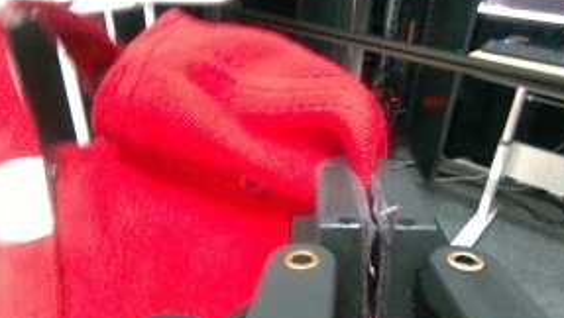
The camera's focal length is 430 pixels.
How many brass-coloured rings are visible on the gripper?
There are two brass-coloured rings visible on the gripper.
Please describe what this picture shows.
The picture shows a dark two-fingered gripper at a piece of red knitted fabric with a white patch at the left, with a desk and dark equipment in the background.
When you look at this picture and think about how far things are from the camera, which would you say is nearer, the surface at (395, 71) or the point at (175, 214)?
Looks like the point at (175, 214).
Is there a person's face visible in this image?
No, there is no face visible in the image.
